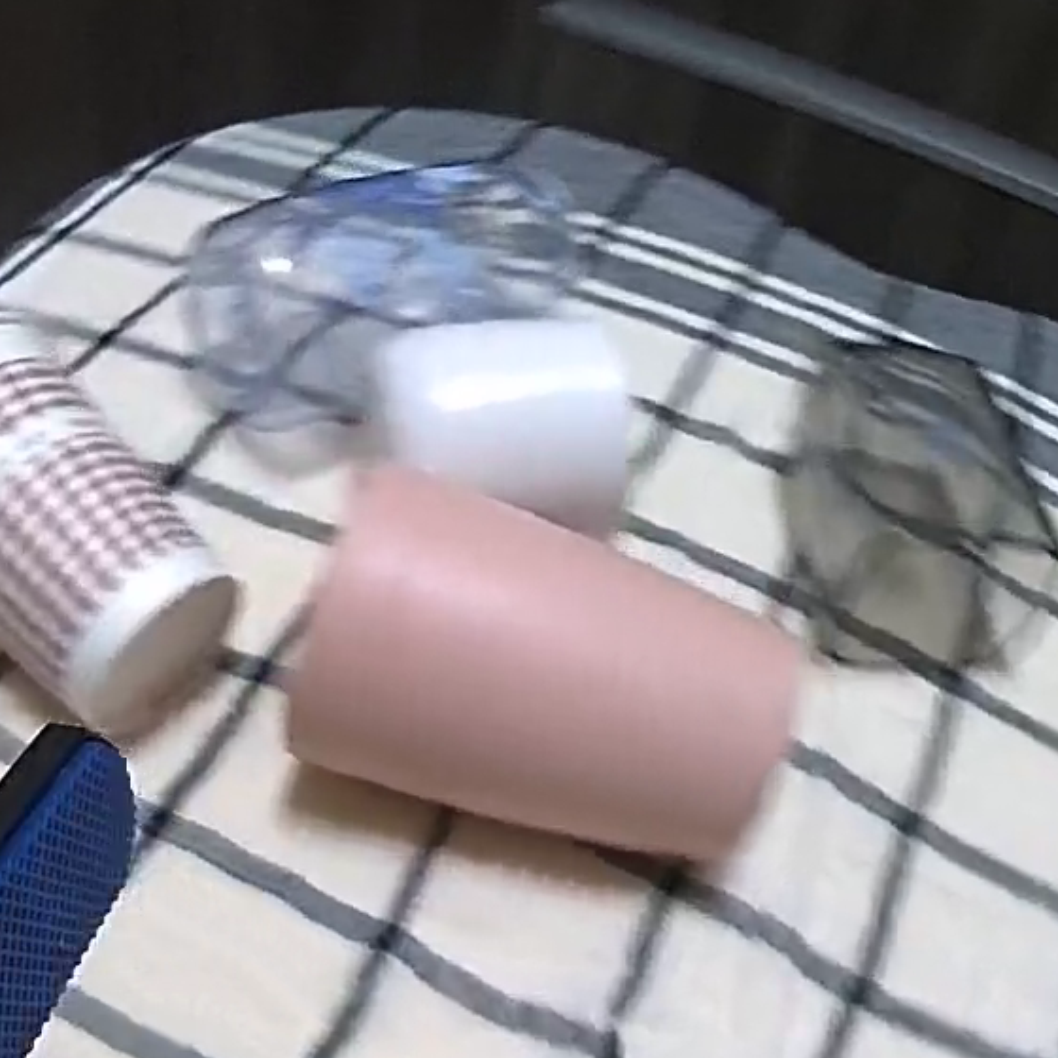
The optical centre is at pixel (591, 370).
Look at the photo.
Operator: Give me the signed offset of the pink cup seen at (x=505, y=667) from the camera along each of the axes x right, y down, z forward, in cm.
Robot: [-2.2, 5.5, 23.6]
